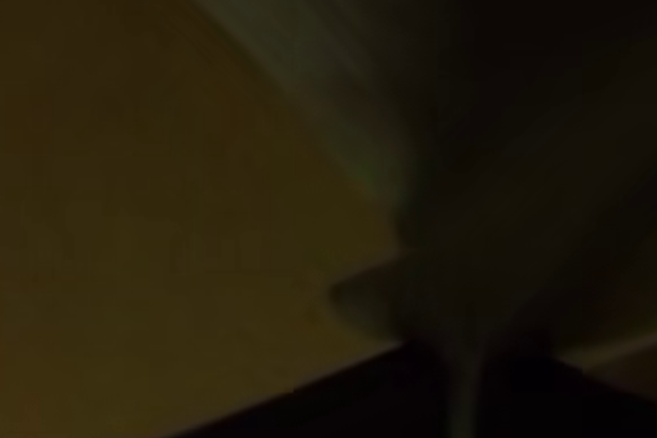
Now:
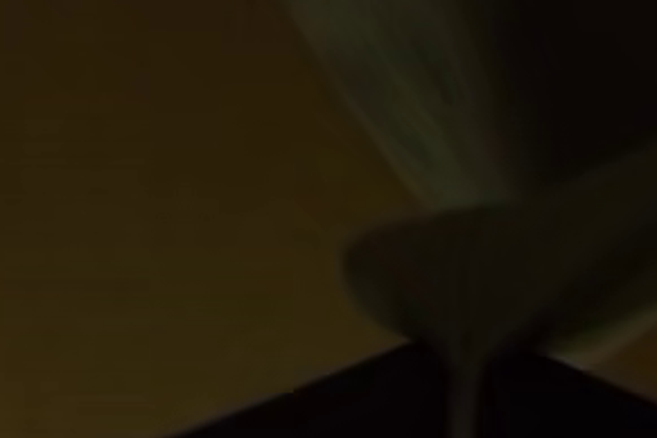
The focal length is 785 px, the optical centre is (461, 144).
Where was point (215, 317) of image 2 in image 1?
out of view
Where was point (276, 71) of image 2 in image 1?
out of view
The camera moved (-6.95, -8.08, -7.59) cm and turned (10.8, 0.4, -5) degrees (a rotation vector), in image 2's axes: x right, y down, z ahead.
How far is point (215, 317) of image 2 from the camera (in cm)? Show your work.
Match in image 1: out of view, so can't triangulate
Estimated depth: about 21.4 cm
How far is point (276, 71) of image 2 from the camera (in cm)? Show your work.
Match in image 1: out of view, so can't triangulate
Estimated depth: about 20.4 cm
